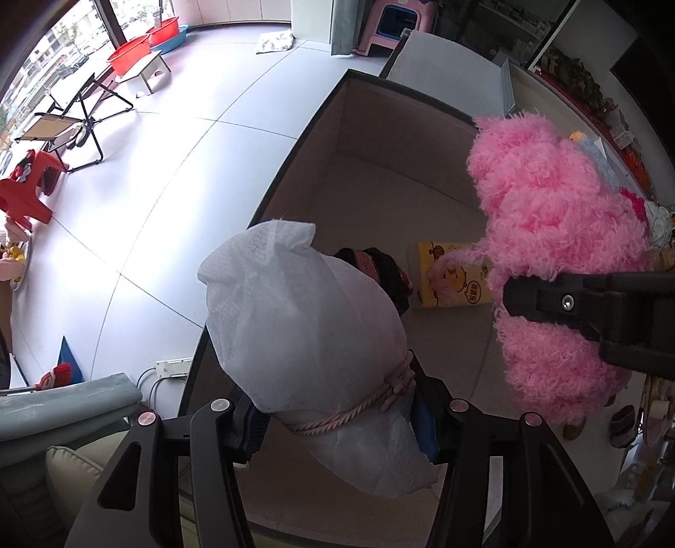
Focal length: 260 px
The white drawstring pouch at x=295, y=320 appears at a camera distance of 7.3 cm.
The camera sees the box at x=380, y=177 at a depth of 22.0 cm.
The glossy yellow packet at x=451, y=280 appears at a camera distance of 19.2 cm.
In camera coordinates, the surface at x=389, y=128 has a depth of 17.4 cm.
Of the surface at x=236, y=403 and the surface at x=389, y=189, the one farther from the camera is the surface at x=389, y=189.
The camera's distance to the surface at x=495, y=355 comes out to 20.6 cm.
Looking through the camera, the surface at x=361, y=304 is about 8.1 cm away.
